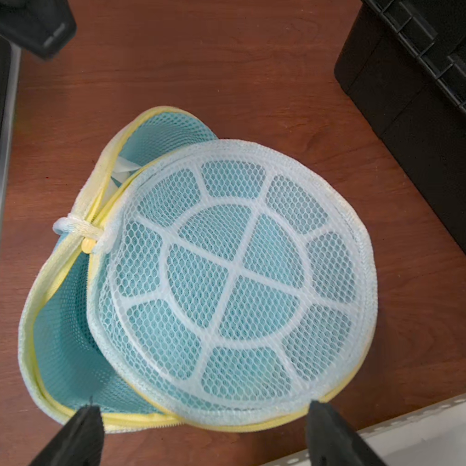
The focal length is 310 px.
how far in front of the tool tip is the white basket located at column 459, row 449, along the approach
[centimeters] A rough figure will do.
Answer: The white basket located at column 459, row 449 is 10 centimeters ahead.
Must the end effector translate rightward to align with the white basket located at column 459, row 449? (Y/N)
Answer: Y
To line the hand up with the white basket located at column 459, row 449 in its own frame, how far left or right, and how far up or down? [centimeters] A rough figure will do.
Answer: Go 21 centimeters right and 17 centimeters down.
